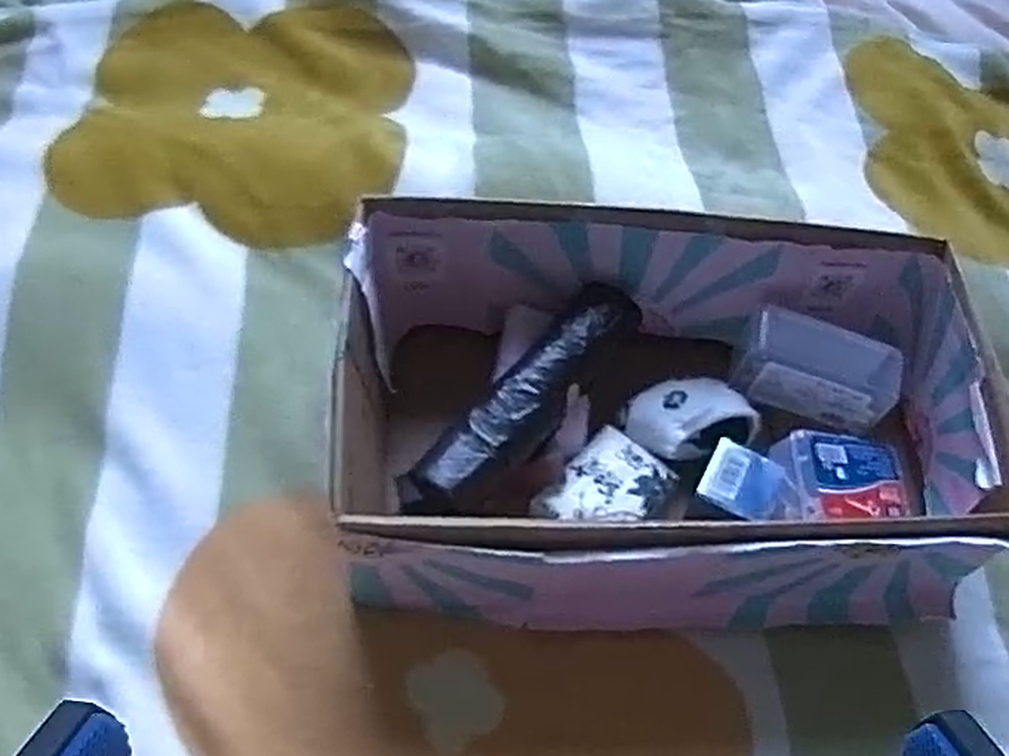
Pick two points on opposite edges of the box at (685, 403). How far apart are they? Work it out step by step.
Real size ≈ 20.8 cm
Edges: (674, 628), (696, 212)
Apparent size = √((696 - 674)² + (628 - 212)²) = 417 px
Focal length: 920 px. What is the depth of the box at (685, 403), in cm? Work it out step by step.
Depth = focal length · real size / apparent size = 920 · 20.8 / 417 = 45.9 cm
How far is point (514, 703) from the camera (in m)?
0.41
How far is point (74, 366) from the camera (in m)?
0.46
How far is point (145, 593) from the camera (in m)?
0.41
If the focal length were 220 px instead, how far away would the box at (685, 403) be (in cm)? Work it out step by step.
Depth = focal length · real size / apparent size = 220 · 20.8 / 417 = 11.0 cm
